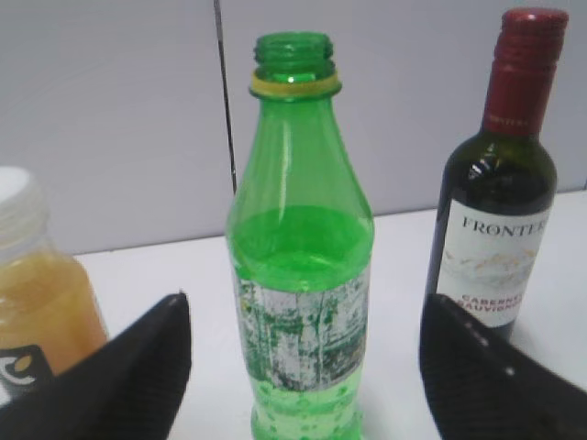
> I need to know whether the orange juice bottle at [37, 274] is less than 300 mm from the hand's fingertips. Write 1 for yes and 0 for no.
1
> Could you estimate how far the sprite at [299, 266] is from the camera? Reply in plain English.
The sprite at [299, 266] sits about 171 mm away.
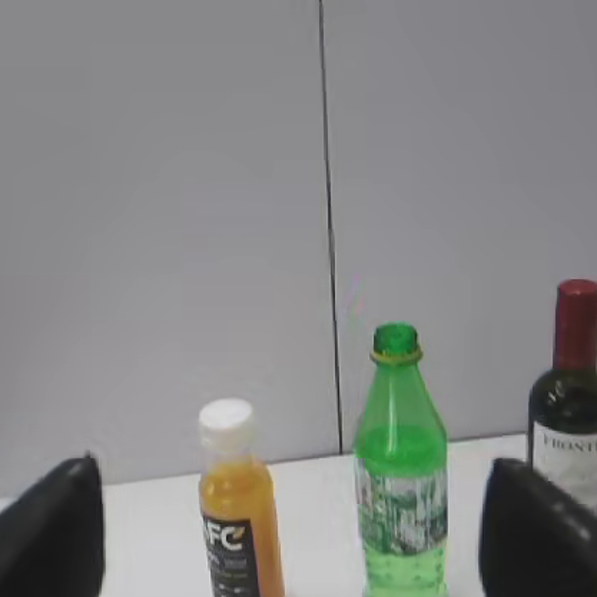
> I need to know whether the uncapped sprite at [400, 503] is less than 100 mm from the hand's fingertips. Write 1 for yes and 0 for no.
0
